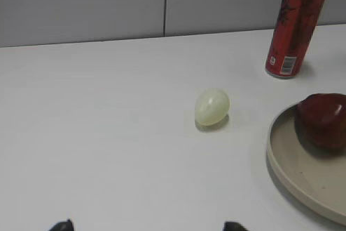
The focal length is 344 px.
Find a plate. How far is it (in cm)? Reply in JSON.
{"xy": [306, 183], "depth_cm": 39.2}
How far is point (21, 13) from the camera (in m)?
0.613
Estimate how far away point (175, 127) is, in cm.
47.5
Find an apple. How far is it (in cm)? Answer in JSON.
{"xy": [329, 121], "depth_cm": 38.3}
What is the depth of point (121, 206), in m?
0.388
